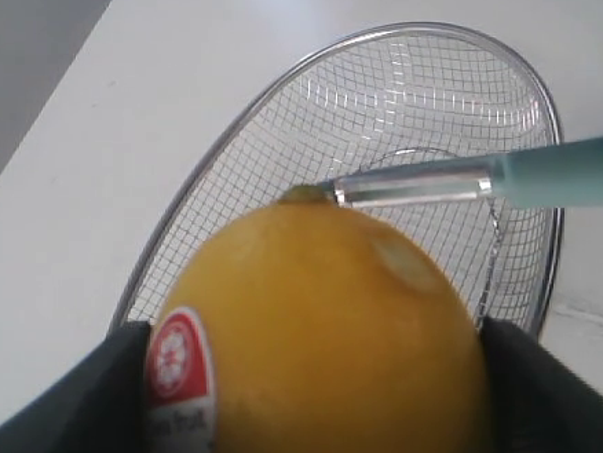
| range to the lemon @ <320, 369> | 90 mm |
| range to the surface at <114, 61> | 613 mm |
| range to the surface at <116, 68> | 605 mm |
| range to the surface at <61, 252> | 528 mm |
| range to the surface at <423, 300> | 98 mm |
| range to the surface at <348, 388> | 89 mm |
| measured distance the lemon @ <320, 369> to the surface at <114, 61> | 576 mm |
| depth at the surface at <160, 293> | 385 mm |
